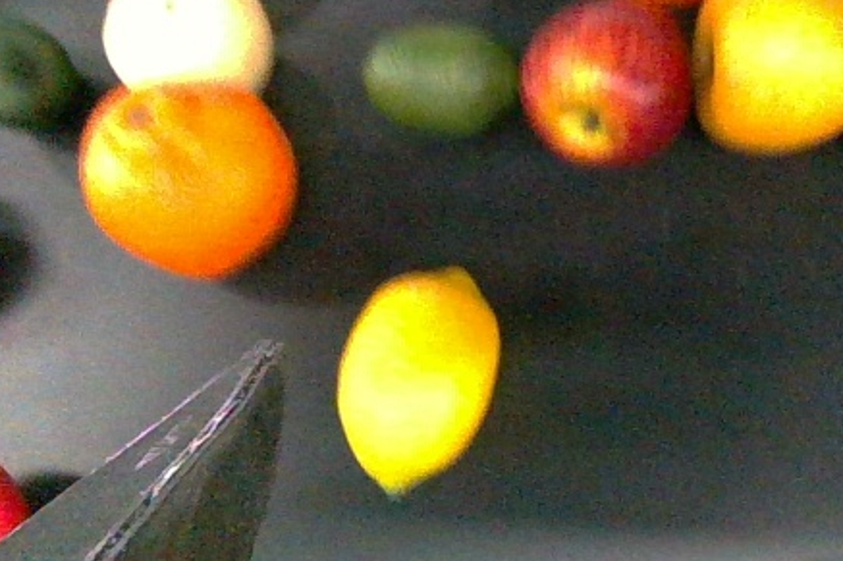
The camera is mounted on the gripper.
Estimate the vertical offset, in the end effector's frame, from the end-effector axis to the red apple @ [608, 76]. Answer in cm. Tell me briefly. Move the gripper 5.5 cm down.
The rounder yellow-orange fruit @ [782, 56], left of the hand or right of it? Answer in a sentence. With the gripper as reference, the rounder yellow-orange fruit @ [782, 56] sits to the right.
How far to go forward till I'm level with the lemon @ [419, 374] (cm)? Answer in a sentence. The forward offset of the lemon @ [419, 374] from the gripper's fingertips along the approach axis is 15.1 cm.
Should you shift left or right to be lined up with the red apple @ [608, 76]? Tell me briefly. Measured against the claw, the red apple @ [608, 76] lies right.
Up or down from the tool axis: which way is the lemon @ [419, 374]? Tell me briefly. Move down.
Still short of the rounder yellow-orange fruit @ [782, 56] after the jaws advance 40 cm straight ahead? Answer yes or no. No.
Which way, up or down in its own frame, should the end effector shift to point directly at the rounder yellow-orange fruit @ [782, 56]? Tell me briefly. Shift down.
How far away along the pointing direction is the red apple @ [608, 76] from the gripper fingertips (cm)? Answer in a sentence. To be level with the red apple @ [608, 76], the gripper must still advance 25.2 cm.
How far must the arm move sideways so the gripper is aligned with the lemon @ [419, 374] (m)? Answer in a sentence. Laterally, the lemon @ [419, 374] lies away from the gripper tips by 0.053 m to the left.
